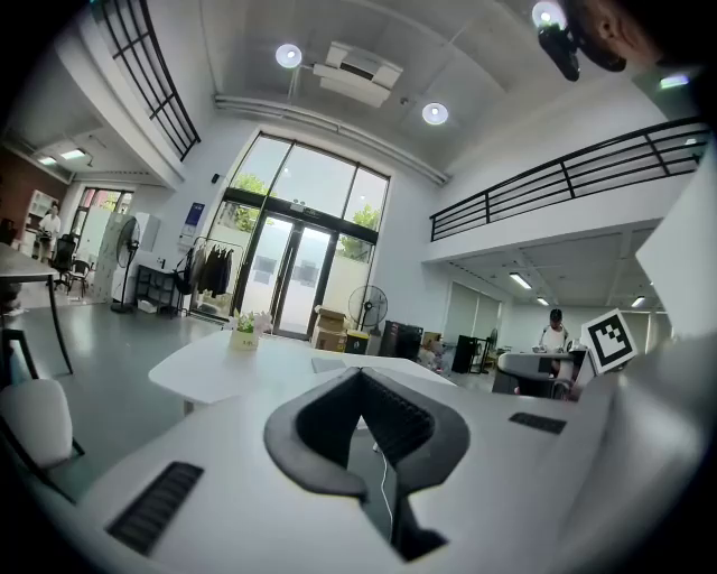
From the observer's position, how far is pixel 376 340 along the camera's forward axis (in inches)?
132.55

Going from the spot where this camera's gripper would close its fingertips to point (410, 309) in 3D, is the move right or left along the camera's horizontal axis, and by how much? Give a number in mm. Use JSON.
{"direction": "right", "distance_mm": 1176}

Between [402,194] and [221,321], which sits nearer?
[221,321]

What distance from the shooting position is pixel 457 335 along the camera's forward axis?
4483 millimetres

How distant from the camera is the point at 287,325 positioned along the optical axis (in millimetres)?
3208

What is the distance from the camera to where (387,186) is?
401.4 cm

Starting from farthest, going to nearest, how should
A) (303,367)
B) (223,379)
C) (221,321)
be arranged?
(221,321), (303,367), (223,379)

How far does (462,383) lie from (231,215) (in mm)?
6123

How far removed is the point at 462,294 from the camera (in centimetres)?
458.8

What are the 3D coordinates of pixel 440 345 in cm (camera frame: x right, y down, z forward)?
(185.9, 134.1, 354.8)

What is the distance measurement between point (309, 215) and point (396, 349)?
3.152m

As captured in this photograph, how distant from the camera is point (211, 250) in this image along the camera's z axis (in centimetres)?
231.0

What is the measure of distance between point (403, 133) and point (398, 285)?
13.540 ft

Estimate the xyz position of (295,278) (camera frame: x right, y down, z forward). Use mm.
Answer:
(-1290, -175, 3283)

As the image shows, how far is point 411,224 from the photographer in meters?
3.915

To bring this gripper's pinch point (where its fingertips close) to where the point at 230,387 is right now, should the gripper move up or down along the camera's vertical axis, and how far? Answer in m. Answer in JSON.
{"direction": "down", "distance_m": 0.217}

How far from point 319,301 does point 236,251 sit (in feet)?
6.108

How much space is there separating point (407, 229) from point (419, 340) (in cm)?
253.9

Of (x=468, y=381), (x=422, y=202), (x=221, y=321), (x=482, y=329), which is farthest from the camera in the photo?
(x=482, y=329)

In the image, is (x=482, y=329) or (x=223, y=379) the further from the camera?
(x=482, y=329)

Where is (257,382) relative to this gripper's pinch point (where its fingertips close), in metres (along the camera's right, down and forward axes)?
(-0.318, 0.237, 0.319)

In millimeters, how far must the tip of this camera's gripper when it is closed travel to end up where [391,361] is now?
994

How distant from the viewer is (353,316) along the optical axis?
143.86 inches

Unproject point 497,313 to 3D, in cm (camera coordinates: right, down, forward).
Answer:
(523.7, 98.8, 533.8)

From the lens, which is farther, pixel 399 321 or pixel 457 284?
pixel 457 284

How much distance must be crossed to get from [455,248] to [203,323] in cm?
503.8

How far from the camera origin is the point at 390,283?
3667 mm
